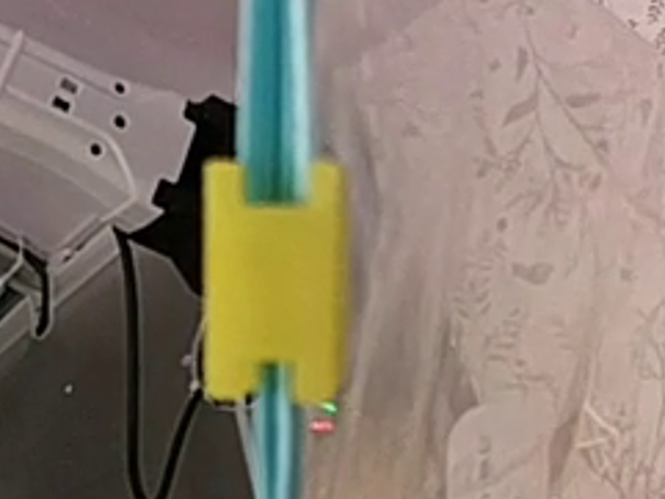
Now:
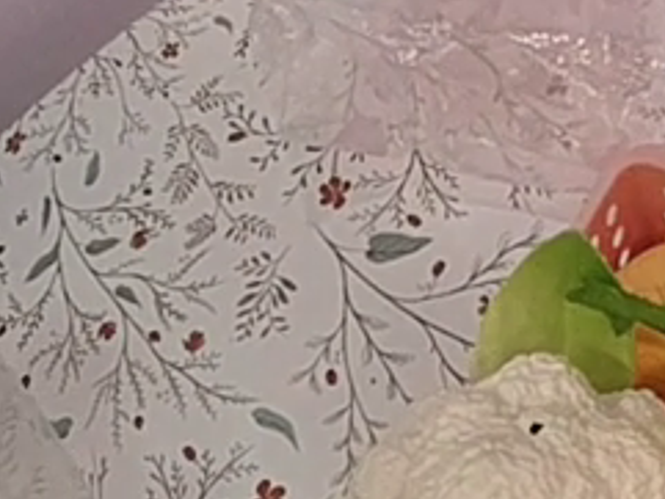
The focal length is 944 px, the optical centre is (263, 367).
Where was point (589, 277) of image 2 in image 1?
out of view
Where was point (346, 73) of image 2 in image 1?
out of view
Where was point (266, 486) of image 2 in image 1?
out of view
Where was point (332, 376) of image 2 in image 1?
out of view
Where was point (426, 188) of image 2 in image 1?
out of view
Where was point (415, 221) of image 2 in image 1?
out of view
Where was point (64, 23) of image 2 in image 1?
out of view
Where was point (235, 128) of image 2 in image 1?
out of view
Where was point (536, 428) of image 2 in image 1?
out of view
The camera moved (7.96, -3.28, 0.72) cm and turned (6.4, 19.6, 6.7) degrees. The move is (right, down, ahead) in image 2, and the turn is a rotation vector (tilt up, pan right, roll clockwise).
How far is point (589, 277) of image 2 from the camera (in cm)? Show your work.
In image 1: out of view, so can't triangulate
Estimated depth: about 26.7 cm
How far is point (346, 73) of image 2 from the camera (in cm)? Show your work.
In image 1: out of view, so can't triangulate
Estimated depth: about 50.3 cm
